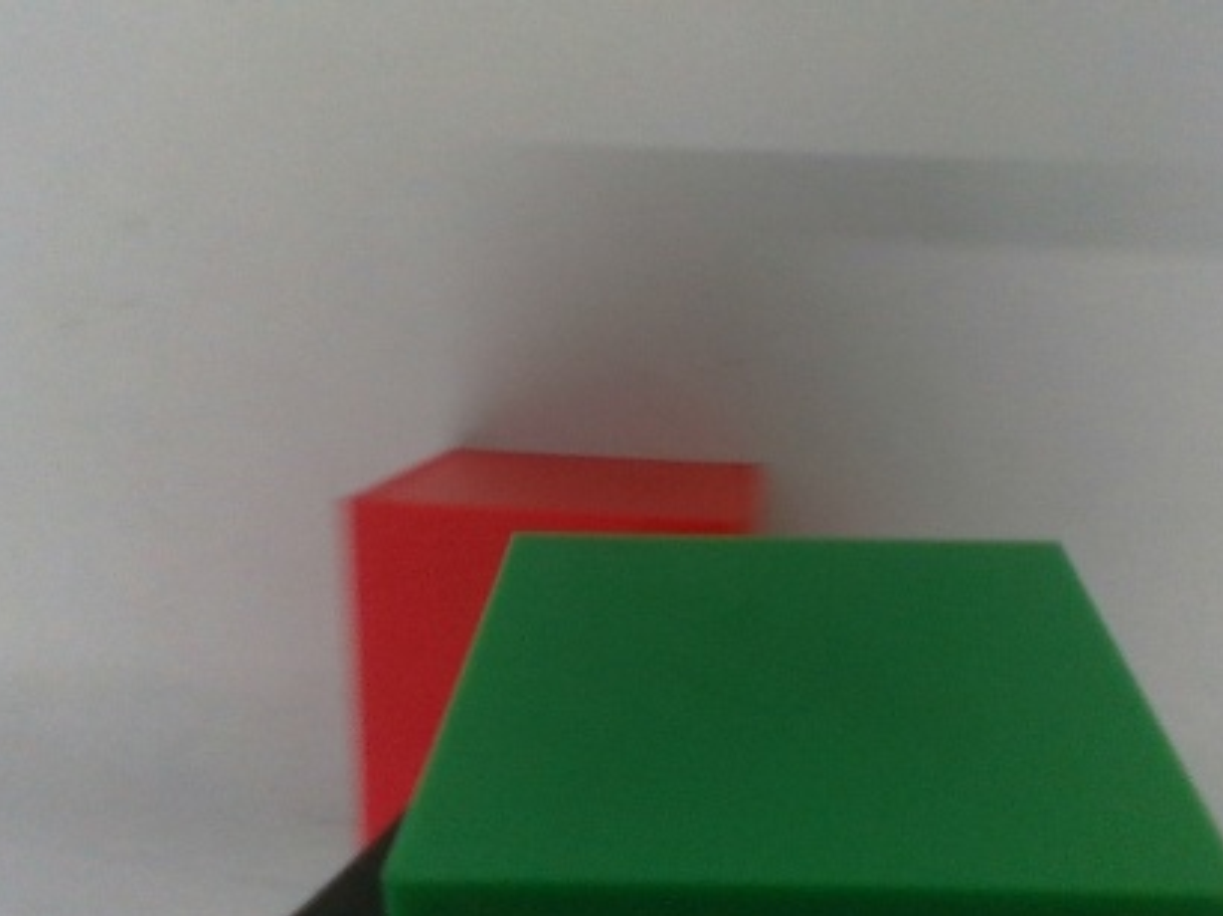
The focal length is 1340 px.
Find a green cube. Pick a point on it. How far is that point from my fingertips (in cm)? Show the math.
Where the fingertips would meet: at (767, 908), depth ≈ 11.9 cm
Green cube: at (809, 783), depth ≈ 8.6 cm
Forward = object depth − fingertip depth = 8.6 − 11.9 = -3.3 cm
Right of the fingertips ≈ 0.1 cm
Down from the fingertips ≈ -1.7 cm
Total distance = √(forward² + right² + down²) = √((-3.3)² + 0.1² + (-1.7)²) = 3.7 cm
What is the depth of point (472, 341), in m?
0.206
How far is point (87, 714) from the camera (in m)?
0.221
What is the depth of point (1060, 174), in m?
0.197
